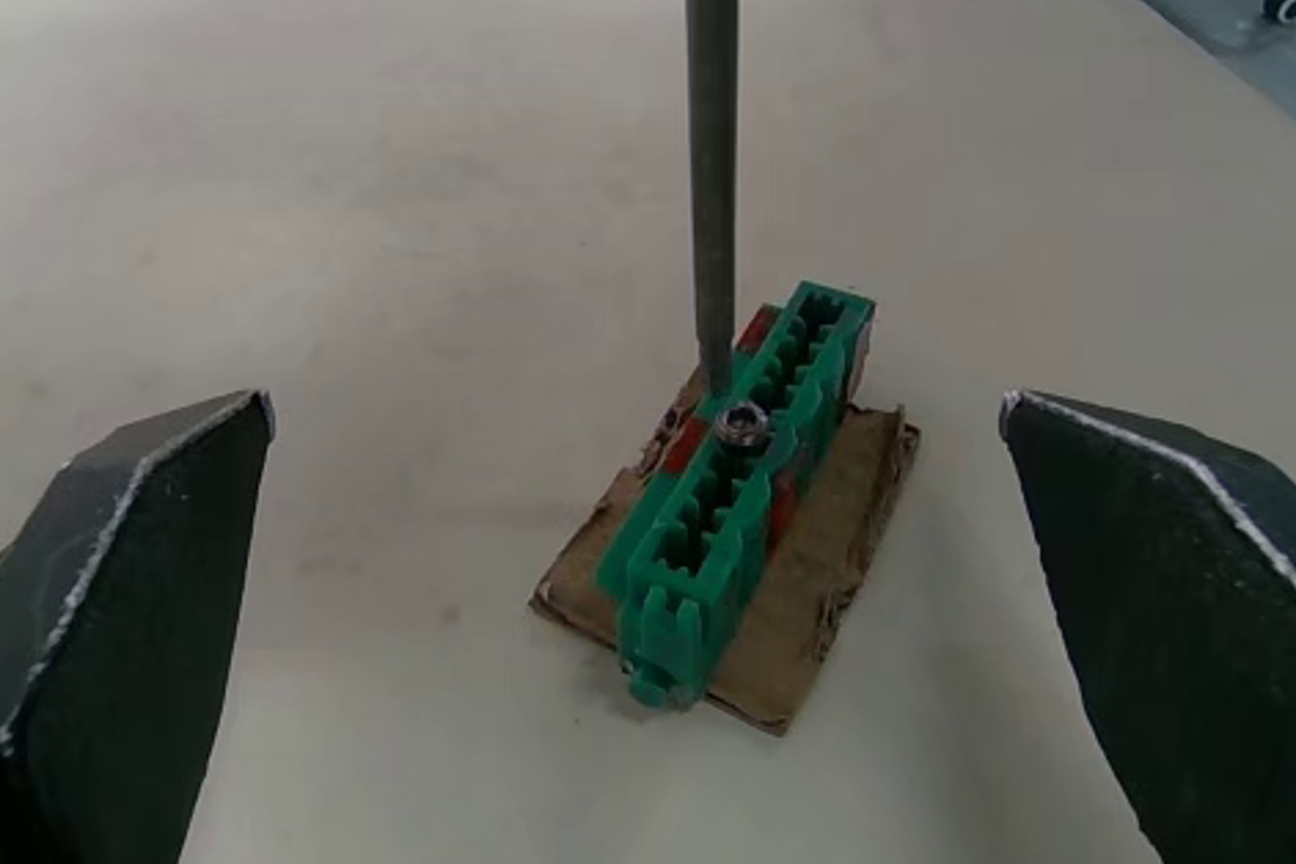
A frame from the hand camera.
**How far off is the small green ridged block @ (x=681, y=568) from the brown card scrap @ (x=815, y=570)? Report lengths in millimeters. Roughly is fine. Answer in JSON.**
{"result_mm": 17}

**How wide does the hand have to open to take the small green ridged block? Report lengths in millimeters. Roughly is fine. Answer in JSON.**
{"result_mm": 13}

